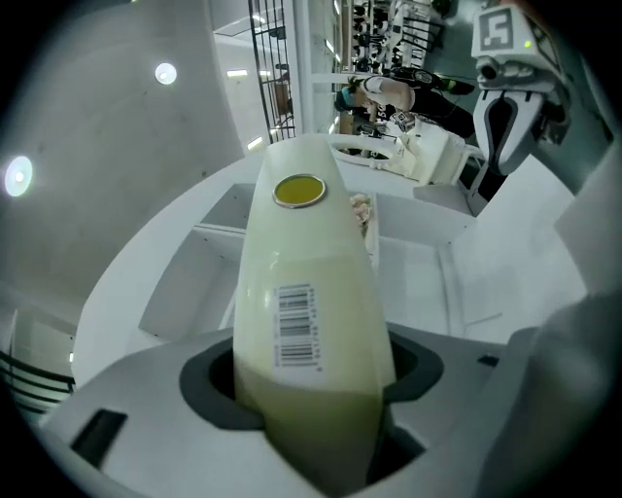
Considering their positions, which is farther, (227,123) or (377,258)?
(227,123)

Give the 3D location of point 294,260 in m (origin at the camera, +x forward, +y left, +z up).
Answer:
(0.073, 0.008, -0.006)

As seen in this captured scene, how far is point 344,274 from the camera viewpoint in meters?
0.068

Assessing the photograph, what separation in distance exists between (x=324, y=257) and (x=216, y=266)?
0.683 meters

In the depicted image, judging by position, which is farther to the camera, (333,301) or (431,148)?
(431,148)

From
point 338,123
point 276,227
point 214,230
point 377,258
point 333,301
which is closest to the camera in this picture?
point 333,301

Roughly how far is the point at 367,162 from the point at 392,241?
2.685ft

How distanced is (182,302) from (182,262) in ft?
0.516

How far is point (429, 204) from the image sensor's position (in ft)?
1.568

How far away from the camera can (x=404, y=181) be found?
97.6cm

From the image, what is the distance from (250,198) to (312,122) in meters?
3.715

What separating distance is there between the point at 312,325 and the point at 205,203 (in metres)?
1.224

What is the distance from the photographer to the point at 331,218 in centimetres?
8.7

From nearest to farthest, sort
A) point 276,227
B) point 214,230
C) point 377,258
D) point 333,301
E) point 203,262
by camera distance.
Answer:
1. point 333,301
2. point 276,227
3. point 377,258
4. point 214,230
5. point 203,262

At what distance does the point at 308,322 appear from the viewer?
0.057 m

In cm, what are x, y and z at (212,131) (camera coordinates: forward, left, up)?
(253.2, 235.3, 278.1)

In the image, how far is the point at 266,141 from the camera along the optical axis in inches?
151.55

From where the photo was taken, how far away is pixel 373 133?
2.882 meters

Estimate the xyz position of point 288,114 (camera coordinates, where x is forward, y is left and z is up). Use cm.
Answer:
(322.5, 65.0, 376.2)

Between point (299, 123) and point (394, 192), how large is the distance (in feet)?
11.494

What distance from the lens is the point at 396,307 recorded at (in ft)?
1.636

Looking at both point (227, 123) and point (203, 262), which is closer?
point (203, 262)

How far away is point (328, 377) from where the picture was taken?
45mm
